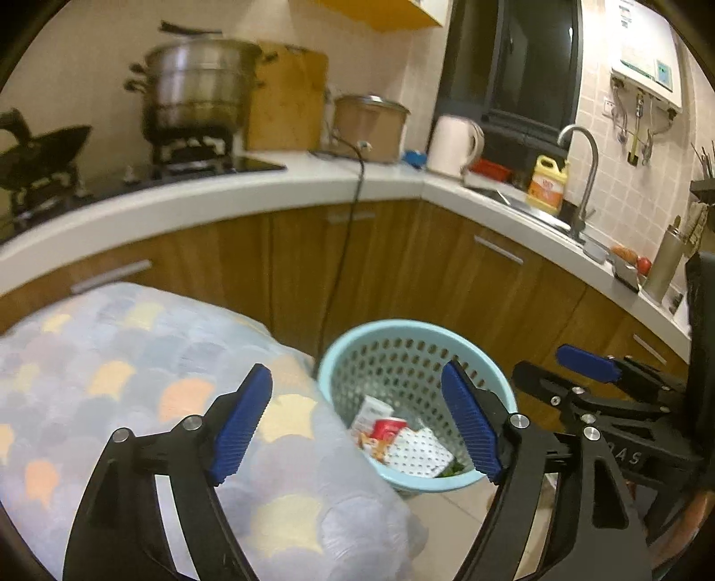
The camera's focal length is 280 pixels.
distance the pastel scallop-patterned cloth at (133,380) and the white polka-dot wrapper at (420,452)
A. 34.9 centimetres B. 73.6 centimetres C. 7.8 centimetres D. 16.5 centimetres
A
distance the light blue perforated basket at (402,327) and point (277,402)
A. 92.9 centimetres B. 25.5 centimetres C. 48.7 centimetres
B
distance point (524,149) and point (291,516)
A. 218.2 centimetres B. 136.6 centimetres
B
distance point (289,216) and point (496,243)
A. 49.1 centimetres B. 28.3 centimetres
A
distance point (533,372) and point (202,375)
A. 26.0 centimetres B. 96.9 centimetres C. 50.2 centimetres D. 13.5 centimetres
A
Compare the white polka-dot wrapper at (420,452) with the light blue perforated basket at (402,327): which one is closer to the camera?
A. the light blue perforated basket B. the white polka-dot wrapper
B
